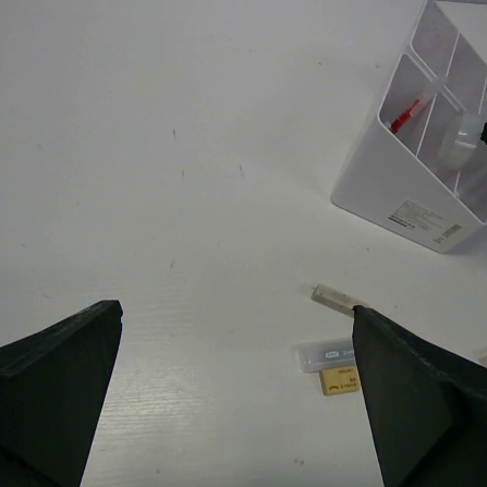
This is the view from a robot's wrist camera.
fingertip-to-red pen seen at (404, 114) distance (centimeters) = 35
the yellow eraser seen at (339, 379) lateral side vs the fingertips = right
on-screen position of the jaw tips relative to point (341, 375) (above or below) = above
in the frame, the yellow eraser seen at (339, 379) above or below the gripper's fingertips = below
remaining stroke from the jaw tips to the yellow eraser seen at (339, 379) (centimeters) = 8
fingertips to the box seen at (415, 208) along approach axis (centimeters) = 23
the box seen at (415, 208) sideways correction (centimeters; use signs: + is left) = -17
